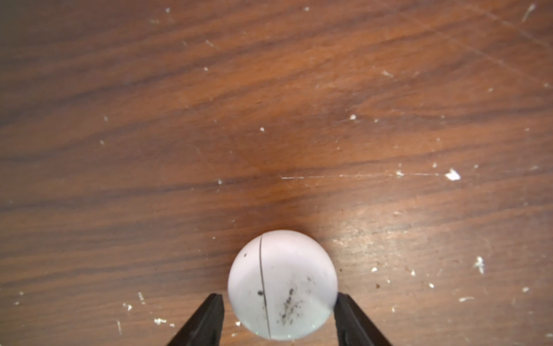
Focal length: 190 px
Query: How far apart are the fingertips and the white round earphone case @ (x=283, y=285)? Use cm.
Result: 2.2 centimetres
